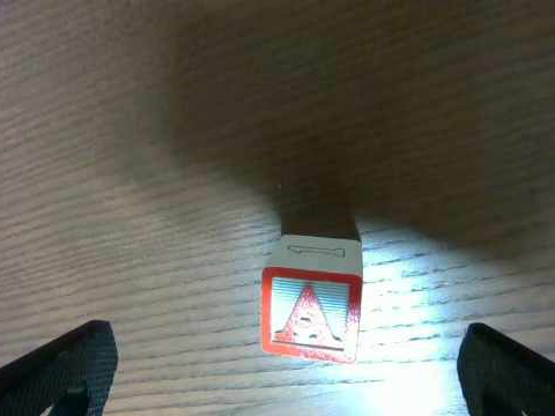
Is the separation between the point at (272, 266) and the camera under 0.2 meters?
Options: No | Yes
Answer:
Yes
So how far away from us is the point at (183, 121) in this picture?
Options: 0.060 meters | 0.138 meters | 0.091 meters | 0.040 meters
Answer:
0.138 meters
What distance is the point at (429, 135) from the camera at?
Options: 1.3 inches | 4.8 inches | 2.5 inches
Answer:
4.8 inches
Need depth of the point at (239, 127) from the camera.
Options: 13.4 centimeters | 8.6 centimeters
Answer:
13.4 centimeters
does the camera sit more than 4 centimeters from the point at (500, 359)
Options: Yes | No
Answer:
Yes
